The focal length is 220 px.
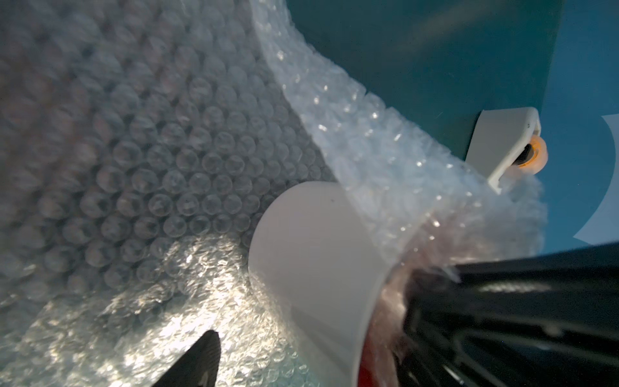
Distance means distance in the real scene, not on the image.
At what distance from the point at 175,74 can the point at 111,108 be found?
0.087 ft

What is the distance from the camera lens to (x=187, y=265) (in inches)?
4.12

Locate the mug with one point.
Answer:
(311, 261)

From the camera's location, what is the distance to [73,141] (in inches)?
3.00

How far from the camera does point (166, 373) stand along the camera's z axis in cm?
7.0

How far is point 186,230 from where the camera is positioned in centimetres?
10.2

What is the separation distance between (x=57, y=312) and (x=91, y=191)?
4.5 cm

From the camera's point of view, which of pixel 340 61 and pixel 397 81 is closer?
pixel 340 61

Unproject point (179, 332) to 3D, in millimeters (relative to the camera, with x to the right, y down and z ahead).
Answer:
(-64, 62, 107)

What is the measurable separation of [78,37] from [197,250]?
0.277 feet

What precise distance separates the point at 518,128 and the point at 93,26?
0.33m

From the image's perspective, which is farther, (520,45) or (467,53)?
(520,45)

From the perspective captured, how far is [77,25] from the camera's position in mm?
72

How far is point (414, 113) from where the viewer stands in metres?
0.18

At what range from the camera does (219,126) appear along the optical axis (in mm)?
101

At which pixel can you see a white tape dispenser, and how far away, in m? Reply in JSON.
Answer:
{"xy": [502, 140], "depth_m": 0.232}

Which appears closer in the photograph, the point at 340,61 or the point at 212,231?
the point at 212,231

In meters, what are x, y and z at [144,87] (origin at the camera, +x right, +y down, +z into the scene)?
(-0.063, -0.041, 0.084)

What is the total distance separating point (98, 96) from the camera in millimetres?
78
